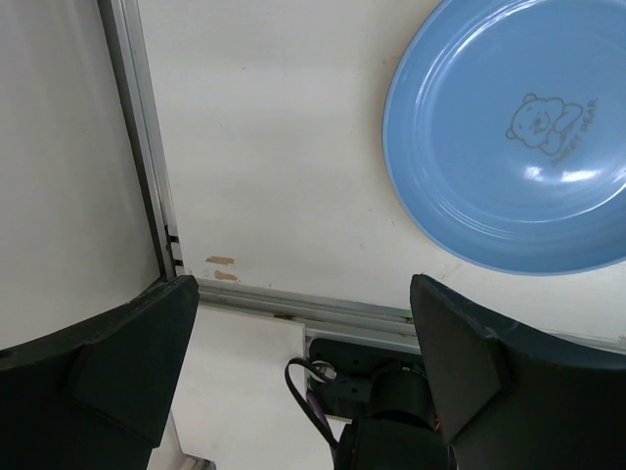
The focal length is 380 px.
(1) What's the camera's distance to the blue plate at (518, 147) in centimetres? Return JSON.
Solution: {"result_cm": 26.0}
(2) What distance is point (606, 218) from the camera at in centimetres? Return JSON.
Solution: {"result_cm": 25.7}
(3) what is distance of point (67, 222) to the camera
Report lengths in centimetres. Return JSON.
Solution: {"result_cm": 35.5}
